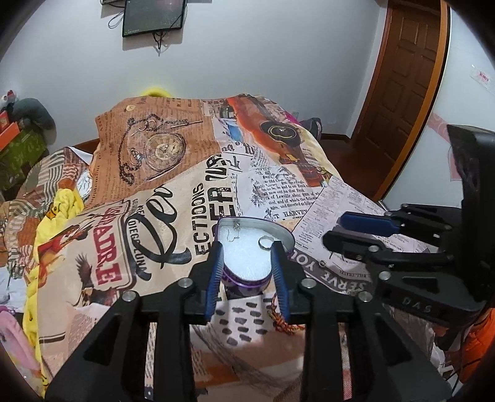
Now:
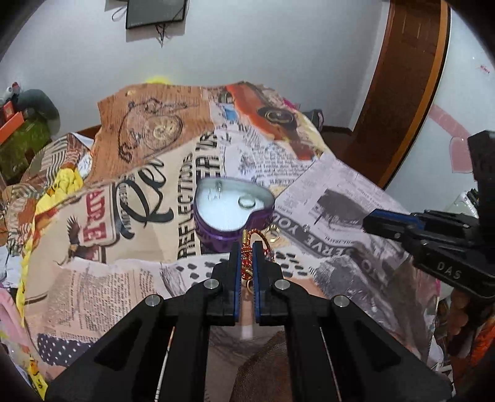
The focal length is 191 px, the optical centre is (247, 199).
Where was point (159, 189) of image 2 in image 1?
[171, 223]
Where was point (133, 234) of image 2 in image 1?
[150, 274]
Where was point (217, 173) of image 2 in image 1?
[230, 206]
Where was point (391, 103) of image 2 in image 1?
[389, 109]
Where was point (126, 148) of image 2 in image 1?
[128, 169]
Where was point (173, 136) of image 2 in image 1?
[176, 156]
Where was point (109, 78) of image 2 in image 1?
[106, 87]
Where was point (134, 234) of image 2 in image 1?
[151, 274]
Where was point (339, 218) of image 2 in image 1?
hidden
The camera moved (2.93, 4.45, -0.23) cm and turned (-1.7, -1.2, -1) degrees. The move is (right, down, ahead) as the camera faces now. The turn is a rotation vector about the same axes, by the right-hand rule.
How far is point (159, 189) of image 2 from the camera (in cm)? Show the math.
Same point in image 1: (171, 223)
Lens distortion: too large to triangulate
Depth by eye ≈ 28.9 cm
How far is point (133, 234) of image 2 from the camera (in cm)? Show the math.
Same point in image 1: (150, 274)
Lens distortion: too large to triangulate
Depth by eye ≈ 22.4 cm
